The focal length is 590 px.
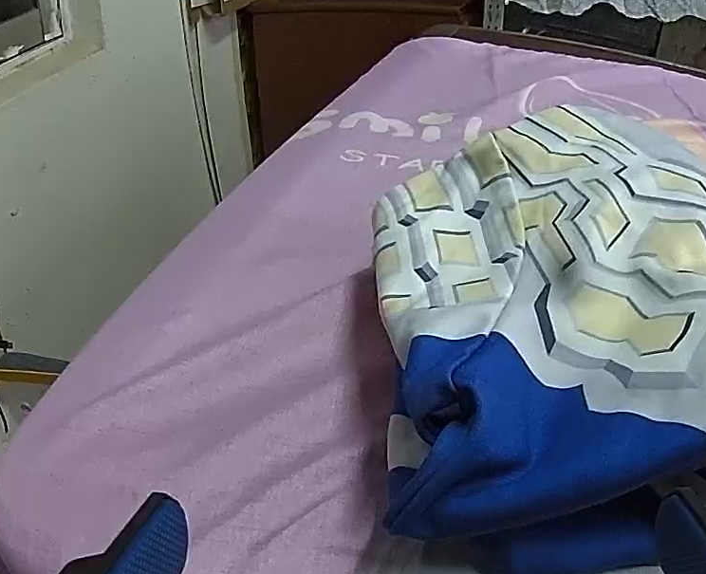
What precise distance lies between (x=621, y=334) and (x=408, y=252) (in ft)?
0.30

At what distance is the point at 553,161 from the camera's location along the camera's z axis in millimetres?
245

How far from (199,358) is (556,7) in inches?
50.03

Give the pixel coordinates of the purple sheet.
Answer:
(231, 352)

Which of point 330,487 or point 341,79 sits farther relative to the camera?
point 341,79

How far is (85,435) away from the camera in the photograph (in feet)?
0.74

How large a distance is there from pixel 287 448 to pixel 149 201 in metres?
1.25

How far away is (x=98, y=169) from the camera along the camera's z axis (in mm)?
1155

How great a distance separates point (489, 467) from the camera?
142 millimetres

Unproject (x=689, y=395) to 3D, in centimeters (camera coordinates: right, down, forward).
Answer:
(8.8, 2.8, 13.4)

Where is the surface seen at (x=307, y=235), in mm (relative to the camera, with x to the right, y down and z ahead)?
(-26, -30, 340)

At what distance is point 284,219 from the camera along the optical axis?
35.8cm

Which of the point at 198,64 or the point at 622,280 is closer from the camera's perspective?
the point at 622,280

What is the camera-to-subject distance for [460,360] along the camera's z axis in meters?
0.16

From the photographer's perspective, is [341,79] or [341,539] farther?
[341,79]

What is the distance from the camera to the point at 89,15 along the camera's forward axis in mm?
1059

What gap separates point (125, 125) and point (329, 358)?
3.779 ft

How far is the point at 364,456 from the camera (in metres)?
0.21
